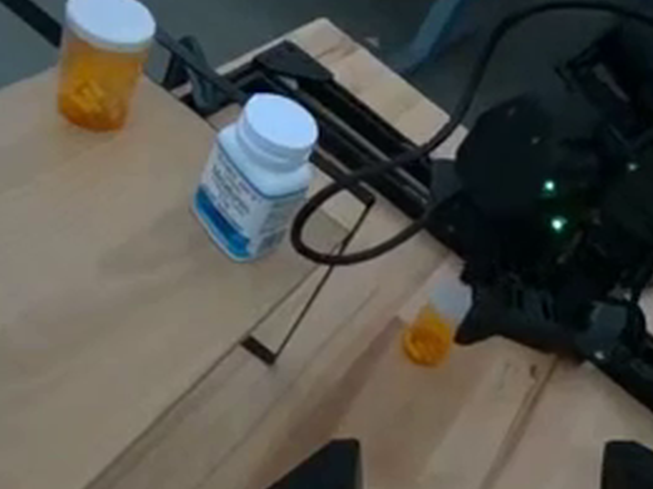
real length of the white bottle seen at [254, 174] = 90 mm.
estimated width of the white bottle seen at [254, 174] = 55 mm.
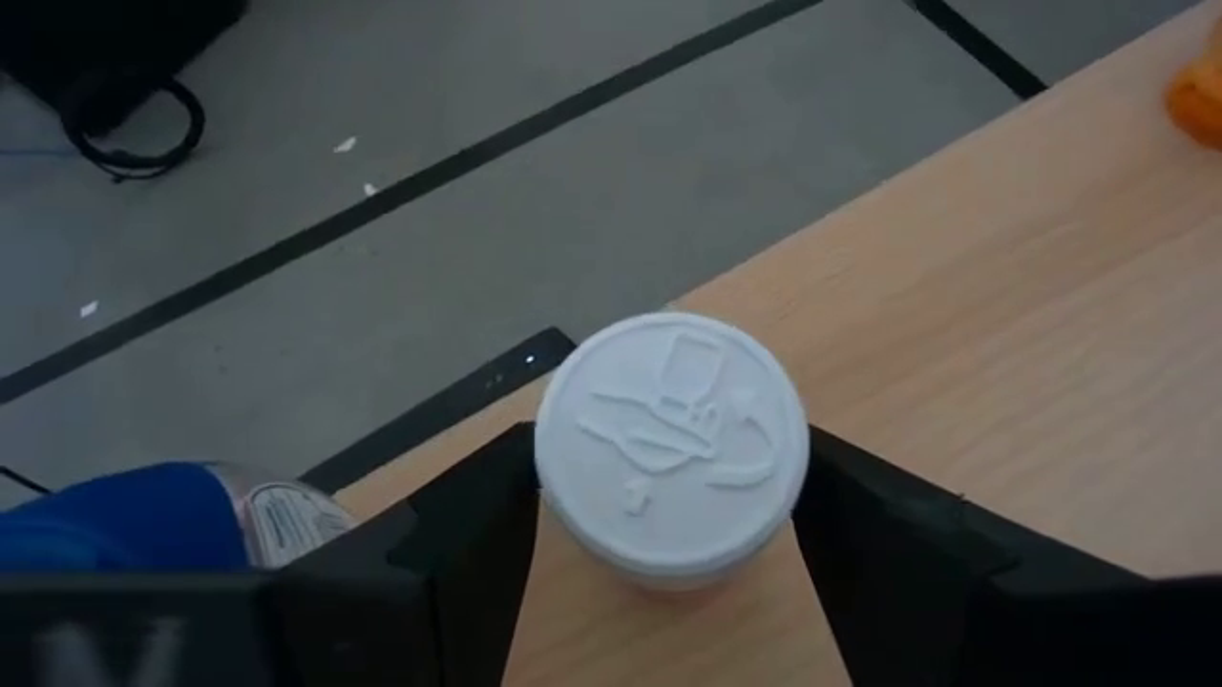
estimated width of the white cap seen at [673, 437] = 40 mm.
